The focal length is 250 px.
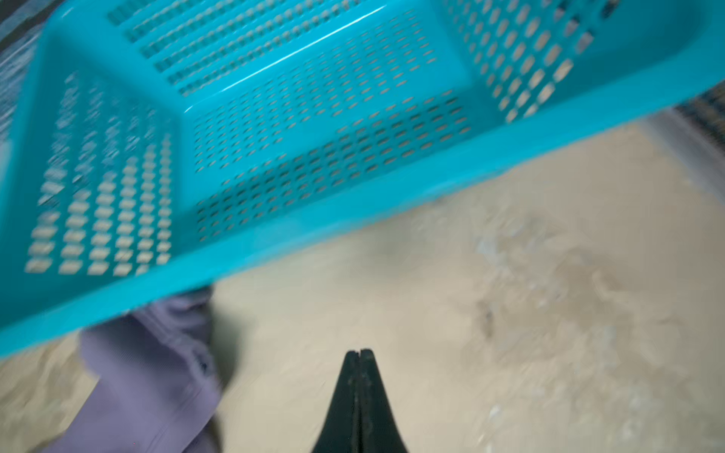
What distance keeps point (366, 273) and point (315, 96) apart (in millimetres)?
166

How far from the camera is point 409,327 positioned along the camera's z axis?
17.2cm

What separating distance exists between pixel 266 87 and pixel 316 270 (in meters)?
0.19

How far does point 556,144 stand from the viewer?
7.8 centimetres

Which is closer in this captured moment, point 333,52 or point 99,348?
point 99,348

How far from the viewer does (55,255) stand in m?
0.16

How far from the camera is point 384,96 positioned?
0.734 ft

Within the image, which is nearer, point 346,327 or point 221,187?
point 346,327

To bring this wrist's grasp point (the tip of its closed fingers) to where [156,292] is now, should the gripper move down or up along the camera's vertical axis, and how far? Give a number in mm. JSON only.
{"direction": "up", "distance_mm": 24}

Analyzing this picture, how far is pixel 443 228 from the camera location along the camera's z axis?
18.4 cm

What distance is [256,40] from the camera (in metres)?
0.26

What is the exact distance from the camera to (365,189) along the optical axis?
90mm

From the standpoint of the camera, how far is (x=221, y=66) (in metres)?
0.27

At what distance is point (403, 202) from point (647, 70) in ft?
0.26

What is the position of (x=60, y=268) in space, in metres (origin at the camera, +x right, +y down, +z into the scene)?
(-0.186, 0.027, 0.159)

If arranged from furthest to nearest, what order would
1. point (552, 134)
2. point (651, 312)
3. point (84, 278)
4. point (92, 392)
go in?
point (92, 392) > point (84, 278) > point (651, 312) > point (552, 134)

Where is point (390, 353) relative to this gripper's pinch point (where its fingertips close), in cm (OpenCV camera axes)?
(2.2, 3.1, 7.6)

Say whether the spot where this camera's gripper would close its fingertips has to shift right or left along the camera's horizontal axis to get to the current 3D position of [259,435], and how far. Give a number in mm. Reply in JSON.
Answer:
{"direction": "left", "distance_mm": 69}

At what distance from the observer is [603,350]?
0.14 m

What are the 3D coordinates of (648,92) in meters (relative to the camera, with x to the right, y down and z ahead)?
(0.083, -0.035, 0.073)

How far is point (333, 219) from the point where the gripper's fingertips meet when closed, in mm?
53

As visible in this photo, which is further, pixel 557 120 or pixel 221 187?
pixel 221 187

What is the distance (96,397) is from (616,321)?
38.5 centimetres

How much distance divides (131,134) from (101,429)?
0.23 meters

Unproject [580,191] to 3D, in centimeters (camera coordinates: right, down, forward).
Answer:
(14.6, -2.0, 16.7)

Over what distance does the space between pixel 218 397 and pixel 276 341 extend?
0.169ft

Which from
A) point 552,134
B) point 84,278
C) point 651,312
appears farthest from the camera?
point 84,278
